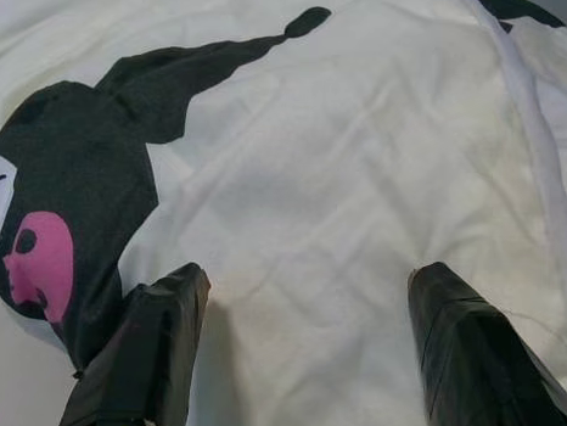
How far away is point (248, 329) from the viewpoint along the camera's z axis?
12.2 cm

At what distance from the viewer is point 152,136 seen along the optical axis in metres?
0.16

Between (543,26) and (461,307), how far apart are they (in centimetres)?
37.5

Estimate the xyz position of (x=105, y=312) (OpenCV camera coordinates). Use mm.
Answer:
(-55, 31, 148)

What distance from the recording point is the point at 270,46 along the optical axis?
0.18m

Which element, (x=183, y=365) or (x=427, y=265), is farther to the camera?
(x=427, y=265)

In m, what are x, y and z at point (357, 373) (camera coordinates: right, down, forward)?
(0.017, 0.036, 0.111)

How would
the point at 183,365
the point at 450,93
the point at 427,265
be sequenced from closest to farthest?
the point at 183,365, the point at 427,265, the point at 450,93

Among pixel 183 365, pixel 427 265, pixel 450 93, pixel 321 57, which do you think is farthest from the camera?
pixel 321 57

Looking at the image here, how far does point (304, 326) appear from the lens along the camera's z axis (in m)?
0.12

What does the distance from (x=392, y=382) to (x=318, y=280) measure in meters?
0.03

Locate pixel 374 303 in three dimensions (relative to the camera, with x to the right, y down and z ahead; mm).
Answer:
(21, 21, 114)

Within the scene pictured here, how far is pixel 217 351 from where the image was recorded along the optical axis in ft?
0.41

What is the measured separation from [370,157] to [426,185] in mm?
16

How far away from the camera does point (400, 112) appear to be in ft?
0.43

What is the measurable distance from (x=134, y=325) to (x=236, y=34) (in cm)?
14.5

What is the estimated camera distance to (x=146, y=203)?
15.0 cm

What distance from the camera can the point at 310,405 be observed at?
112 mm

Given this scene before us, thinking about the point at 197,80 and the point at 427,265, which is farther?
the point at 197,80

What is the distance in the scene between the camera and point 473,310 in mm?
88

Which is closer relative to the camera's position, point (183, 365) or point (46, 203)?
point (183, 365)

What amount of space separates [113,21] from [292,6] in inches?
4.08
